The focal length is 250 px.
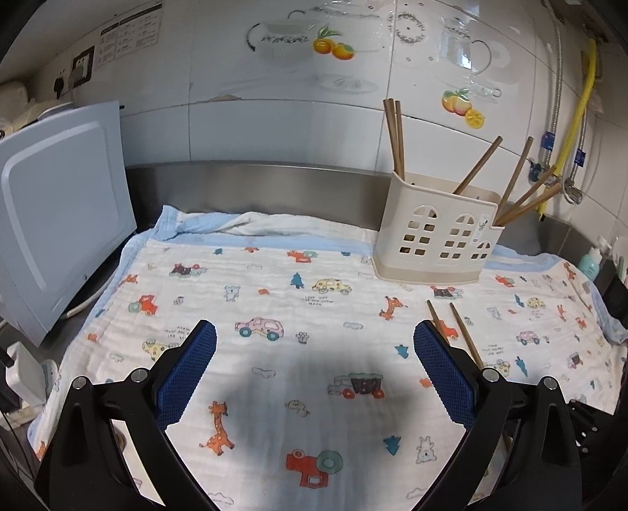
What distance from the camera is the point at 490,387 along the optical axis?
57mm

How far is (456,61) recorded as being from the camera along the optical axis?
0.892 feet

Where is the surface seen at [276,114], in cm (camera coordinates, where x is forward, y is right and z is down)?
(34.8, -6.0, -22.5)

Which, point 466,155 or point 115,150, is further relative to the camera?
point 466,155

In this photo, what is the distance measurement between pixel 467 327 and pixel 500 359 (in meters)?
0.07

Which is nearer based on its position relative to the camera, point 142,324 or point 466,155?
point 142,324

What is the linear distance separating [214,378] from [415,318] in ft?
0.78

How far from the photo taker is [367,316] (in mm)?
281

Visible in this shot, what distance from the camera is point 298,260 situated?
0.36 m

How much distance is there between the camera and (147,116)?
32.7cm

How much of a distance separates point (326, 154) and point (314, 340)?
0.957ft

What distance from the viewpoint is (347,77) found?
312 millimetres

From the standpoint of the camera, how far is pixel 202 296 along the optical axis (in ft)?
0.92

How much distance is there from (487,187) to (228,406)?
0.56 meters

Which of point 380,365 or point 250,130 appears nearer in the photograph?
point 380,365

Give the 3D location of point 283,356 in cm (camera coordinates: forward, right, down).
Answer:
(22.7, -3.0, 9.9)

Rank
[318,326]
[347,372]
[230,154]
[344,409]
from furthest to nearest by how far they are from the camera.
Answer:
1. [230,154]
2. [318,326]
3. [347,372]
4. [344,409]

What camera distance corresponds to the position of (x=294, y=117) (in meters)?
0.35

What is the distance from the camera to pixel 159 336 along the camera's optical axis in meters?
0.22

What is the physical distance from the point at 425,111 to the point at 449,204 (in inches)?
7.66

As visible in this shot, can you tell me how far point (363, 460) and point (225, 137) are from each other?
18.39 inches

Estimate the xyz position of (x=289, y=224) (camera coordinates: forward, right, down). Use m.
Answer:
(0.394, -0.039, -0.049)

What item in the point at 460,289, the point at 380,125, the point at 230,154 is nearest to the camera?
the point at 460,289
